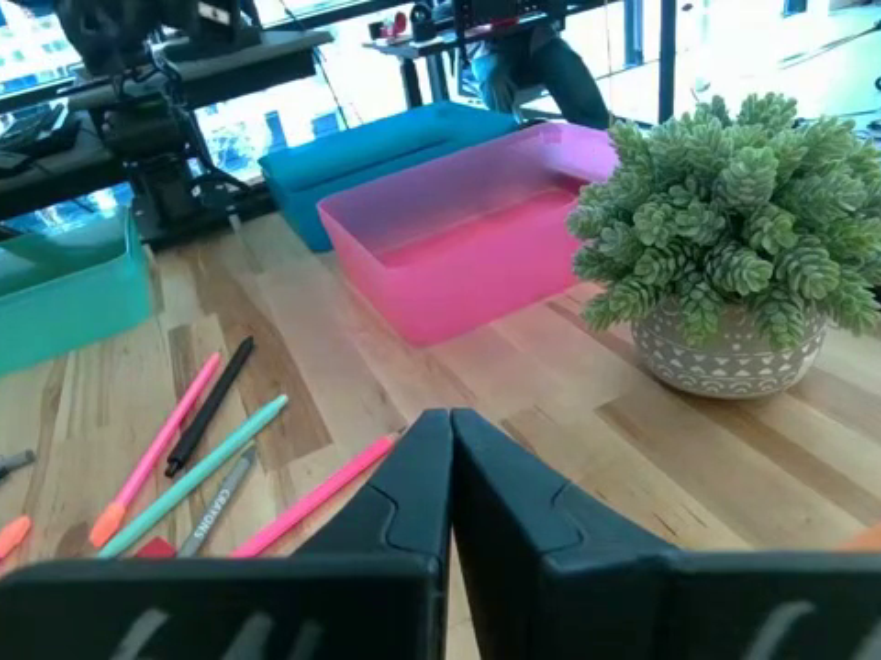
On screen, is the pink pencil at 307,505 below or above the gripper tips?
In the shot, the pink pencil at 307,505 is below the gripper tips.
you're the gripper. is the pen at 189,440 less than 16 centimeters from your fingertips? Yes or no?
No.
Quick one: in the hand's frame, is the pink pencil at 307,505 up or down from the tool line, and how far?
The up/down move of the end effector in its own frame that lines it up with the pink pencil at 307,505 is 14.0 centimeters down.
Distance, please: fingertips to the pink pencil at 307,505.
The fingertips are 22.3 centimeters from the pink pencil at 307,505.
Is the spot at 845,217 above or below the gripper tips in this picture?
The spot at 845,217 appears above the gripper tips in the picture.
